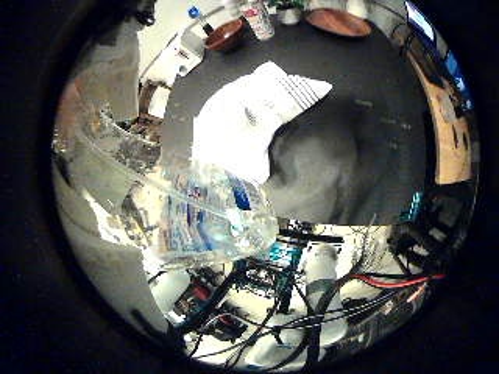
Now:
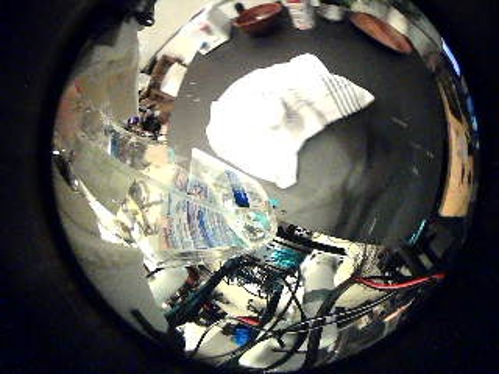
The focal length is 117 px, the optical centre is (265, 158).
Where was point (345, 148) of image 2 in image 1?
[313, 137]
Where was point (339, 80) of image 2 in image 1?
[295, 79]
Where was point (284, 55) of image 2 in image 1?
[250, 67]
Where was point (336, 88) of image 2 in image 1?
[293, 86]
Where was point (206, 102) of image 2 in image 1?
[189, 119]
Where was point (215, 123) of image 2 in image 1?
[198, 136]
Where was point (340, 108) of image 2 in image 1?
[300, 103]
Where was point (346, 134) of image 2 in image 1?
[312, 125]
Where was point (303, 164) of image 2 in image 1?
[277, 158]
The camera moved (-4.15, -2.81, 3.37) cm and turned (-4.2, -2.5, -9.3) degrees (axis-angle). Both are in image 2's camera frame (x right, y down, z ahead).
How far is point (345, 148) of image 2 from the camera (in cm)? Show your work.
In image 1: (313, 137)
Lens distortion: too large to triangulate
Depth by eye ≈ 23.0 cm
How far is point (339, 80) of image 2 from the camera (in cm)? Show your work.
In image 1: (295, 79)
Lens distortion: too large to triangulate
Depth by eye ≈ 19.2 cm
